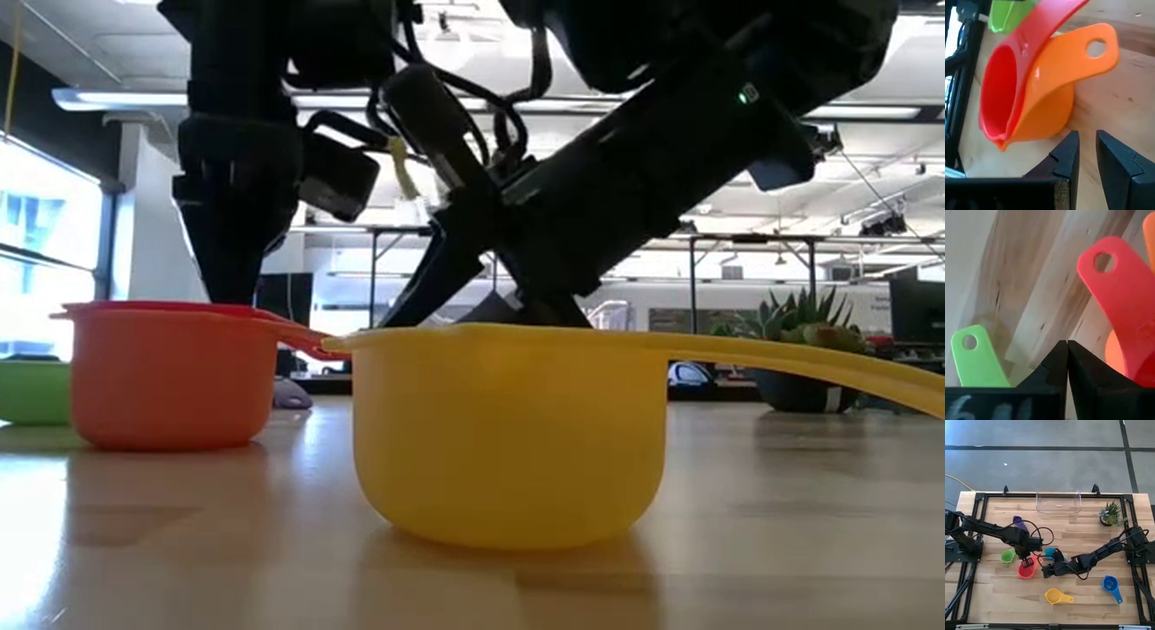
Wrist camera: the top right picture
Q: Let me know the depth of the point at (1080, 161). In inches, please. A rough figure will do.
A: Approximately 6 inches
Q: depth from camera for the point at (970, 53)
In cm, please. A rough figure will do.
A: Approximately 40 centimeters
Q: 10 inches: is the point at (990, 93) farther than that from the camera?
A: No
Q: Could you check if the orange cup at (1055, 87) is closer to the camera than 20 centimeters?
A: Yes
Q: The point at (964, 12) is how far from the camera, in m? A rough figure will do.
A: Approximately 0.40 meters
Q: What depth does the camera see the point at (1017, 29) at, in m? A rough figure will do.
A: Approximately 0.14 meters
